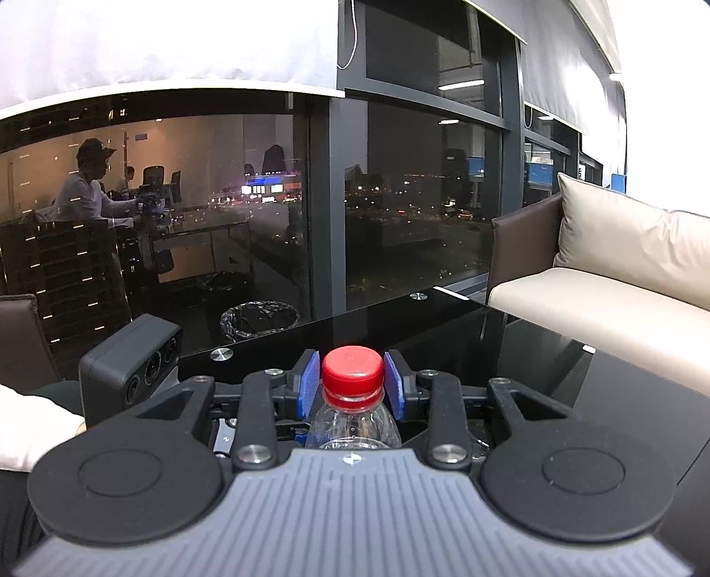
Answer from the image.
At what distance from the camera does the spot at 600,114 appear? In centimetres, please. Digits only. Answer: 241.9
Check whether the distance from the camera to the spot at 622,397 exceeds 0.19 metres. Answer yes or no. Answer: yes
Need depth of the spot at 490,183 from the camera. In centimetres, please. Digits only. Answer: 203.4
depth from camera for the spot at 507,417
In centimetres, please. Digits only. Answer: 6.9
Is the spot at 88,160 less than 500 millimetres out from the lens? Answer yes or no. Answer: no
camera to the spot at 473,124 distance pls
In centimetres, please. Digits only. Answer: 182.3
